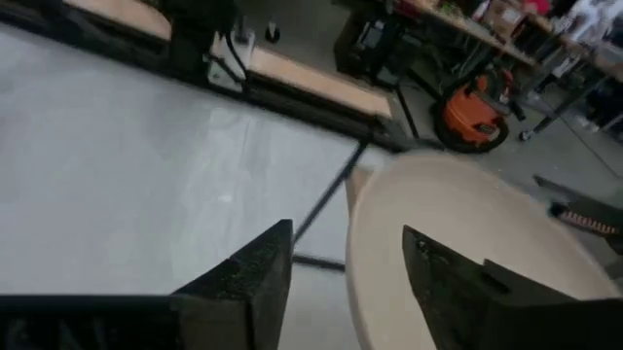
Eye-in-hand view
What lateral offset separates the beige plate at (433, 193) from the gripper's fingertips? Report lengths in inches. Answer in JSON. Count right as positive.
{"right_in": 2.9}
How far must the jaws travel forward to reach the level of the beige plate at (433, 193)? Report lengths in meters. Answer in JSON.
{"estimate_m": 0.105}
